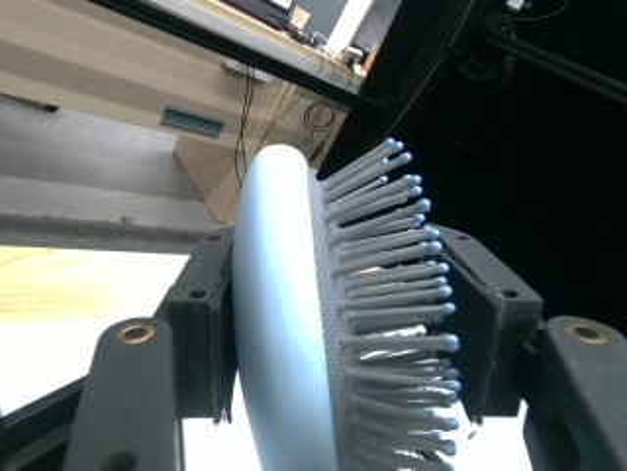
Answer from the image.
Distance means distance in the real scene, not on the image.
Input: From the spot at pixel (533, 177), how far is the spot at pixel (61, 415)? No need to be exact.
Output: My estimate is 131 cm.
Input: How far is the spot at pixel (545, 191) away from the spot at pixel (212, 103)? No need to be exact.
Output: The distance is about 101 cm.
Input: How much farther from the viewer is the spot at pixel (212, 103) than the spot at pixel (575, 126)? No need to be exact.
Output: Roughly 24 cm.
